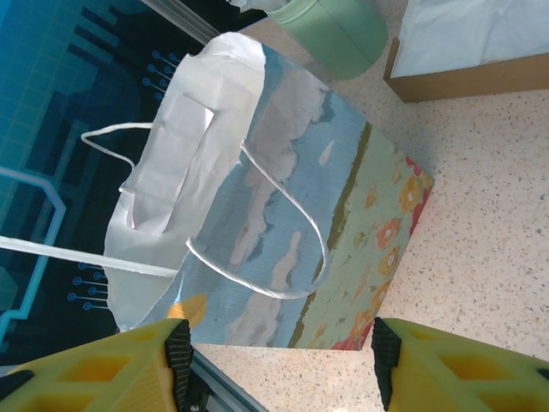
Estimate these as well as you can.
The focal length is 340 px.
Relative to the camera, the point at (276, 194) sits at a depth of 242 mm.
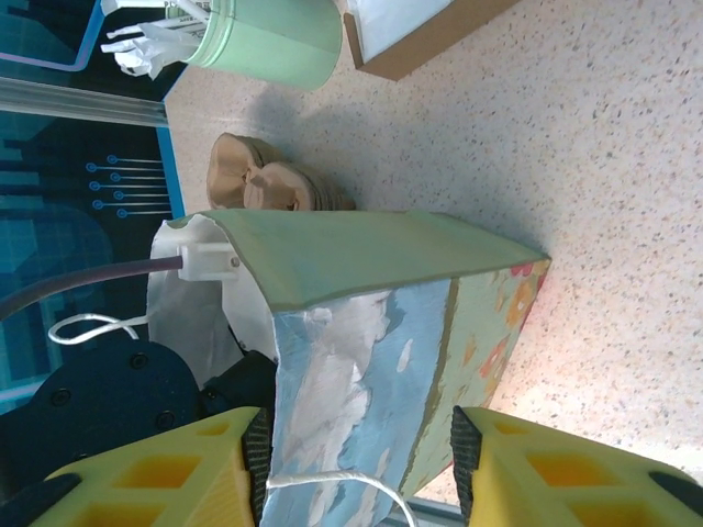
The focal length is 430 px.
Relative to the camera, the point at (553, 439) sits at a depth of 73 mm.
